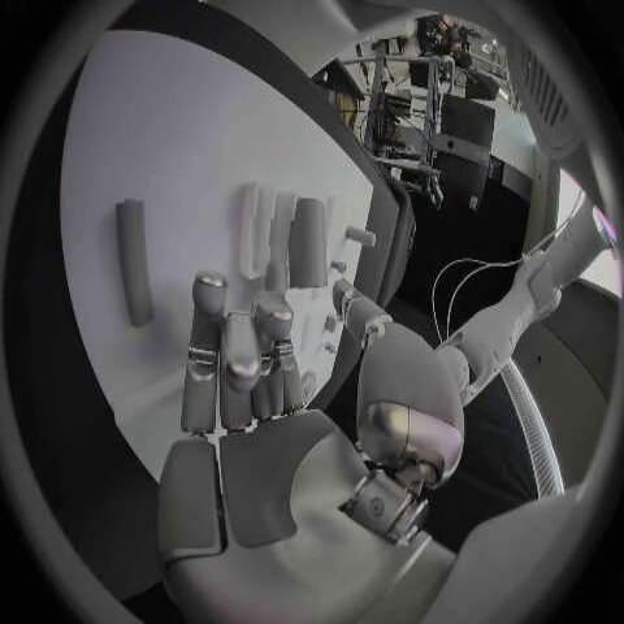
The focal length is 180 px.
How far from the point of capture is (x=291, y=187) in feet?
0.46

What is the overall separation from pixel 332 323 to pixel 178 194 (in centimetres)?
23.4

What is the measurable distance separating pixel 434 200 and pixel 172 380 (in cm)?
143.2

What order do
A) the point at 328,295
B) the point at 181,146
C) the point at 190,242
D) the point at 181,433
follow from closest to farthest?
the point at 181,146 → the point at 190,242 → the point at 181,433 → the point at 328,295

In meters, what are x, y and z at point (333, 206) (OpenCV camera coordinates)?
(0.031, -0.102, 0.195)

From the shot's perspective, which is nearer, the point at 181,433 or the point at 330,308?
the point at 181,433

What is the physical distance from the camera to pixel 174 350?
10.2 centimetres

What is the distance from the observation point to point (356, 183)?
234 millimetres

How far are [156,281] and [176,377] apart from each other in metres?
0.06

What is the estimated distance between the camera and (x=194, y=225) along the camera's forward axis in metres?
0.09

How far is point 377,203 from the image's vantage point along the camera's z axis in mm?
350

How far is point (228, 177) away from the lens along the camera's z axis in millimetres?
95

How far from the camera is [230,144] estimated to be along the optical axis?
0.284 ft

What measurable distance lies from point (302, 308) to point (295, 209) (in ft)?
0.33

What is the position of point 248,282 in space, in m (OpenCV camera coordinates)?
(-0.049, -0.019, 0.140)

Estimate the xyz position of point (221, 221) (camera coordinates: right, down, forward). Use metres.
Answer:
(-0.057, -0.048, 0.103)

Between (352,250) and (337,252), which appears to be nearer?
(337,252)

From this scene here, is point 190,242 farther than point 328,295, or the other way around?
point 328,295

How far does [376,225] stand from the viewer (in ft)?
1.27

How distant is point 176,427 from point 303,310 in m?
0.17

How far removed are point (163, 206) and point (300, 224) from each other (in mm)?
101

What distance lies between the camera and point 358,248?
308 mm

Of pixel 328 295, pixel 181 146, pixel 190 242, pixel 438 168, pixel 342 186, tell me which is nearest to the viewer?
pixel 181 146
